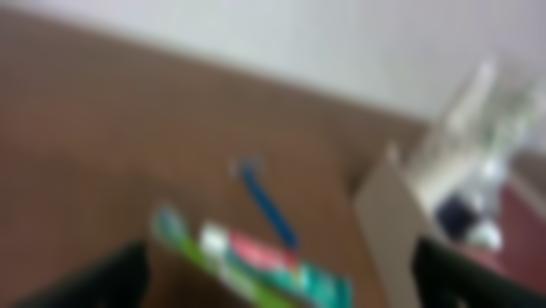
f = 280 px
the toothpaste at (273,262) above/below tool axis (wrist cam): down: 122 millimetres
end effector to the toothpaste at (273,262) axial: 108 millimetres
